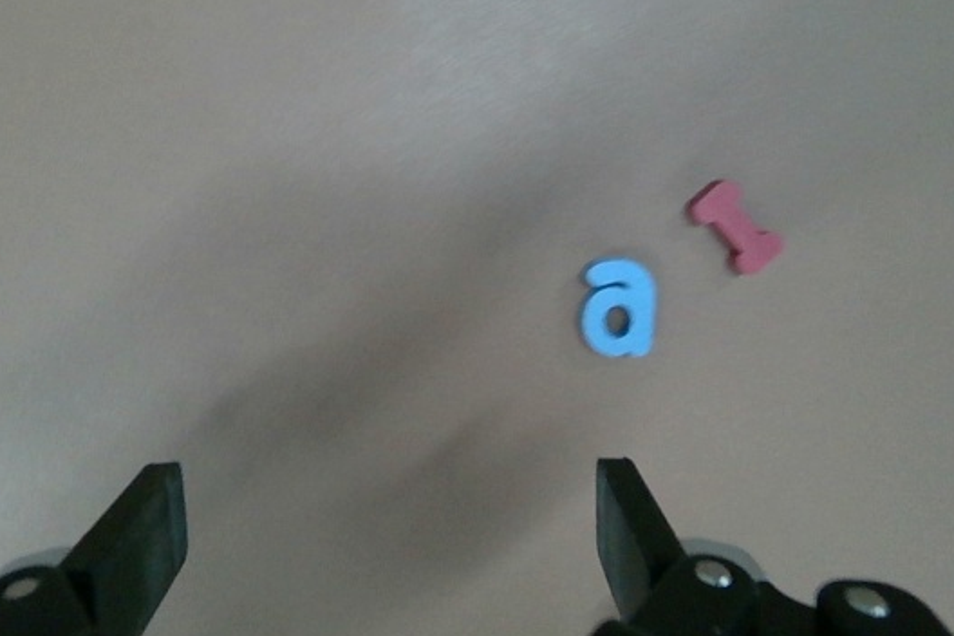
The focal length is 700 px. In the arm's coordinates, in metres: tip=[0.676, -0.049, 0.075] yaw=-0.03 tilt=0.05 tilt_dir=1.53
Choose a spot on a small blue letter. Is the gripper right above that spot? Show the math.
Small blue letter: at (620, 280)
Spot straight below the gripper: (403, 375)
Offset right in the picture: about 0.074 m
Offset up in the picture: about 0.033 m
Picture right, in the arm's axes = (cos(yaw), sin(yaw)) = (cos(-0.03), sin(-0.03)) = (1.000, -0.030)
Picture up, in the arm's axes = (-sin(yaw), cos(yaw)) = (0.030, 1.000)
Move = offset right * picture right + offset up * picture up = 0.074 * (1.000, -0.030) + 0.033 * (0.030, 1.000) = (0.075, 0.031) m
Target = tip + move = (0.676, -0.049) + (0.075, 0.031) = (0.751, -0.018) m
Distance to move = sqrt(0.075^2 + 0.031^2) = 0.081 m
Lined up (within 0.02 m)? 0.081 >= 0.02, so no
